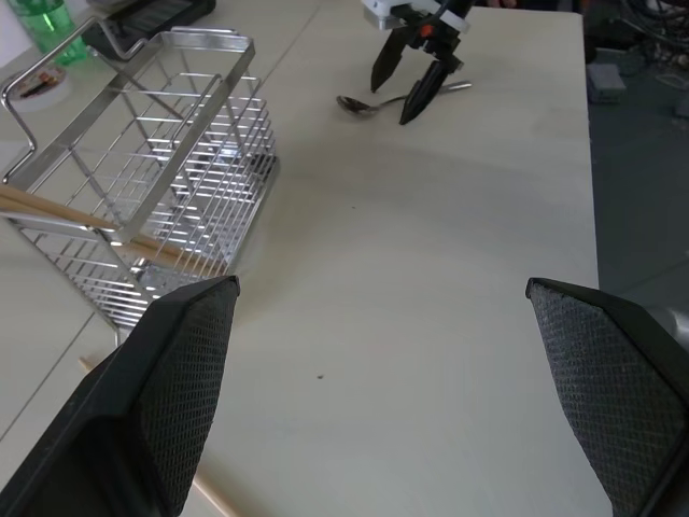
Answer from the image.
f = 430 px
i need the depth for the point at (30, 180)
(1) 99 centimeters
(2) 49 centimeters
(3) 24 centimeters
3
Camera-to-point at (307, 237) range?
(1) 53 centimeters
(2) 27 centimeters
(3) 74 centimeters
(4) 37 centimeters
4
Depth-wise, which is further back, the point at (379, 23) or the point at (605, 309)?
(1) the point at (379, 23)
(2) the point at (605, 309)
1
Which is further into the scene, the point at (308, 164) or the point at (286, 432)?
(1) the point at (286, 432)
(2) the point at (308, 164)
2
How far is the point at (397, 129) from me, looking through this camera?
(1) 28 centimeters
(2) 45 centimeters
2
